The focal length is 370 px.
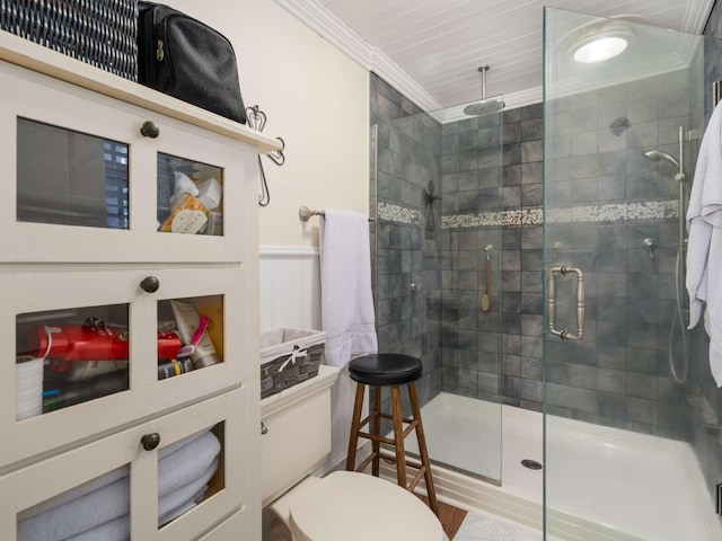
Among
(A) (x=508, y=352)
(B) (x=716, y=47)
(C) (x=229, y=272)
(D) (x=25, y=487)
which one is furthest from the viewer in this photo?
(A) (x=508, y=352)

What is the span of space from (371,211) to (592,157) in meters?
1.13

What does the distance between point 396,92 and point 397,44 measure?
1.23 ft

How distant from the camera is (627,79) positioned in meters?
1.43

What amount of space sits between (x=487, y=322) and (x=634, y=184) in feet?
3.36

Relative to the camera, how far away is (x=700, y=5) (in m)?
1.65

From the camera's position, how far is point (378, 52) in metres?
2.10

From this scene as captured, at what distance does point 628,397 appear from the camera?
4.90ft

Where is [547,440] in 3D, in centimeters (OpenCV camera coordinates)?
(70, 63, 137)

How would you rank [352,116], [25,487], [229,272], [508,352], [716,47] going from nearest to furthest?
[25,487] → [229,272] → [716,47] → [352,116] → [508,352]

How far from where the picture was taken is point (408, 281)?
7.41 feet

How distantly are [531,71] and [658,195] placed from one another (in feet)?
4.18

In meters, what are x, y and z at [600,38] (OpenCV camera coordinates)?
(0.89, -0.86, 1.37)

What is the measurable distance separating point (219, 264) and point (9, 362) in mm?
367

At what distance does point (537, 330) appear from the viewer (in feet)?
8.34

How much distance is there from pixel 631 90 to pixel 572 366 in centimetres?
111

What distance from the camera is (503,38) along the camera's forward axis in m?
1.96

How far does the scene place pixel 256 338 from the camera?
2.90 ft

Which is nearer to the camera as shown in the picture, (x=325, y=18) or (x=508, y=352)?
(x=325, y=18)

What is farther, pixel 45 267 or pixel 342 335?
pixel 342 335

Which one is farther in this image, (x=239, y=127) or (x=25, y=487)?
(x=239, y=127)

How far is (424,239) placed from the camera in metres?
2.28

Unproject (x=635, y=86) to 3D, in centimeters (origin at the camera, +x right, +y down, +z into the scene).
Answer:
(107, -72, 144)
